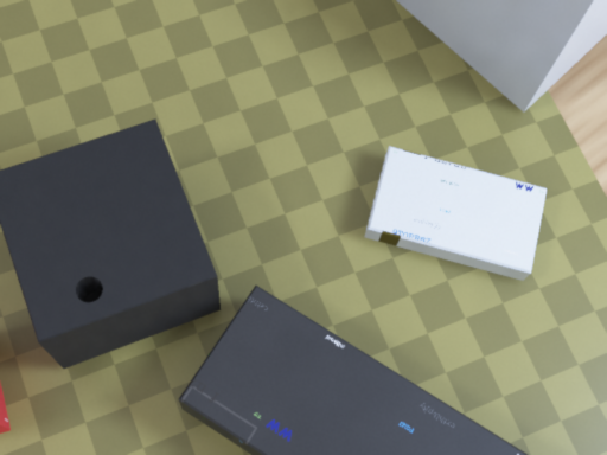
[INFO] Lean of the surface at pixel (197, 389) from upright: 89°
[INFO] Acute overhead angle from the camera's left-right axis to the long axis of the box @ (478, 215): 15°
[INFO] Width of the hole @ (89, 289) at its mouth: 0.009m
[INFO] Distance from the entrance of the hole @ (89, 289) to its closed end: 0.018m
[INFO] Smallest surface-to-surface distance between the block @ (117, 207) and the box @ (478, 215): 0.065m
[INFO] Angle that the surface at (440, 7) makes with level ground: 90°
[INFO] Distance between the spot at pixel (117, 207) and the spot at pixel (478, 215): 0.143m
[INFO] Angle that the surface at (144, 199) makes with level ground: 0°
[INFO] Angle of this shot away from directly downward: 20°
